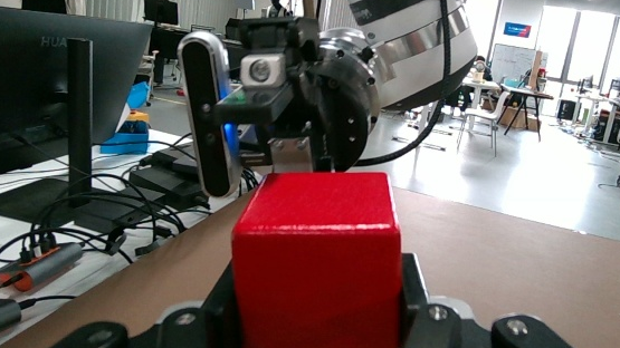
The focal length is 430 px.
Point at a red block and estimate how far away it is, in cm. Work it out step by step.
Pixel: (317, 235)
Edges: (235, 272), (400, 272)
Apparent size = 400 - 235 = 165 px
Real size ≈ 4.8 cm
Depth = focal length * real size / apparent size = 430 * 4.8 / 165 = 12.5 cm
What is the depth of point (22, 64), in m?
0.751
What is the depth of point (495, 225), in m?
1.113
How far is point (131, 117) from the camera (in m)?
1.326
